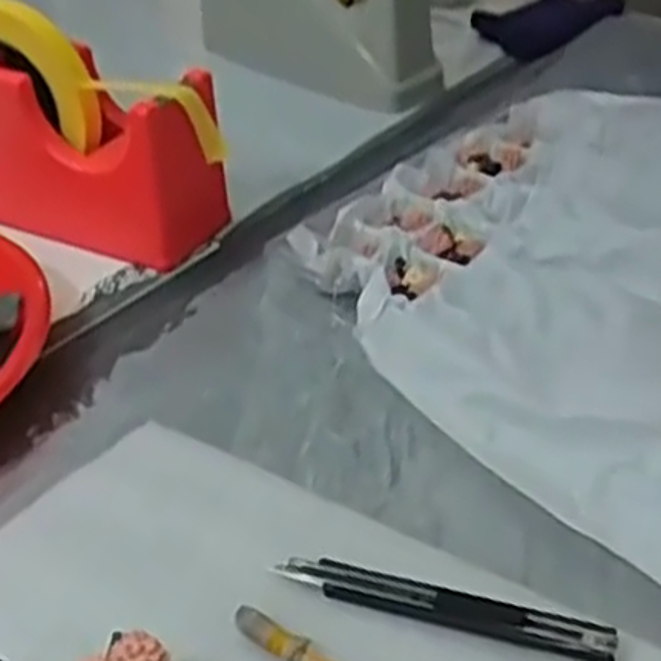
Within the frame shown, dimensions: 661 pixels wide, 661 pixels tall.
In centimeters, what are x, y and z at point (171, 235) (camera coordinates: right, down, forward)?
(-9.6, -5.7, 64.8)

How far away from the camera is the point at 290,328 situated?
2.009ft

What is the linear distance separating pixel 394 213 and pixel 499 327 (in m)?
0.16

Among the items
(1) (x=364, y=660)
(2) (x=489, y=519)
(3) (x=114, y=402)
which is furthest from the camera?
(3) (x=114, y=402)

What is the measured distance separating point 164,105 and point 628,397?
0.32m

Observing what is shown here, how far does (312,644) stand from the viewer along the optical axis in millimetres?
407

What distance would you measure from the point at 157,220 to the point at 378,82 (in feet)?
1.01

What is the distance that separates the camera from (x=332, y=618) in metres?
0.42

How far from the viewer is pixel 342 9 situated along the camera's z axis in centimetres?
89.5

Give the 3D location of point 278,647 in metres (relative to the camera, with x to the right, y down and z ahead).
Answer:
(-0.020, 0.123, 0.412)

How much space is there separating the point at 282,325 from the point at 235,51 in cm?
44.1

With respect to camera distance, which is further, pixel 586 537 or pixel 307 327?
pixel 307 327

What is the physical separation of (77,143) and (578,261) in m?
0.32

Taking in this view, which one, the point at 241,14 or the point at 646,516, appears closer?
the point at 646,516

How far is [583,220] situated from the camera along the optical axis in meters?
0.61

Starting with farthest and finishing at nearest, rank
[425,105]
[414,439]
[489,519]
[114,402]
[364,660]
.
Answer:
[425,105] > [114,402] > [414,439] > [489,519] > [364,660]

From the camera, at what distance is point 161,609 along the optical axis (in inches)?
17.16

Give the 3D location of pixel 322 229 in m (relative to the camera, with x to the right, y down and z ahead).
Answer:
(-0.004, -0.061, 0.645)

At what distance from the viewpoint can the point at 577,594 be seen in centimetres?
42.7

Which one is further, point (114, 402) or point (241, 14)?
point (241, 14)

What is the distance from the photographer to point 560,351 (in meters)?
0.52

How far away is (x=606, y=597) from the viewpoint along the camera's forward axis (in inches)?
16.53

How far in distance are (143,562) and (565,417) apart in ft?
0.64
